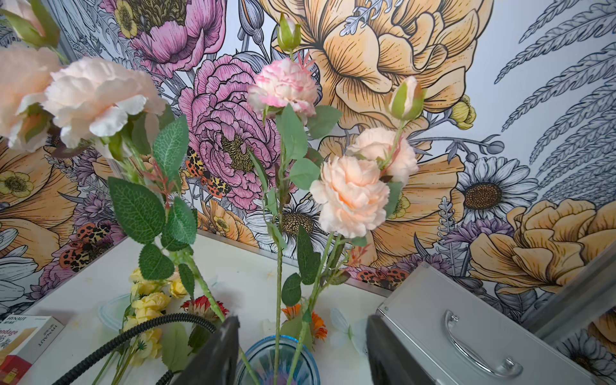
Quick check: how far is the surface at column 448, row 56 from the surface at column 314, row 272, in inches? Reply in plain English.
The segment joining the surface at column 448, row 56 and the surface at column 314, row 272 has a length of 13.3 in.

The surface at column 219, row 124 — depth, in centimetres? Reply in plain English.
From the viewpoint of this photo, the surface at column 219, row 124 is 50.6 cm away.

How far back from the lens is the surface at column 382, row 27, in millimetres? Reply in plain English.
In this image, the depth of the surface at column 382, row 27 is roughly 315 mm.

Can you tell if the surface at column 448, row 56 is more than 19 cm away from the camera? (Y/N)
Y

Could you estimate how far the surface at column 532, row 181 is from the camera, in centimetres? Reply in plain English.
The distance from the camera to the surface at column 532, row 181 is 34.9 cm.

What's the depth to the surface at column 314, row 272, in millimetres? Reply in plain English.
The camera sees the surface at column 314, row 272 at a depth of 239 mm.

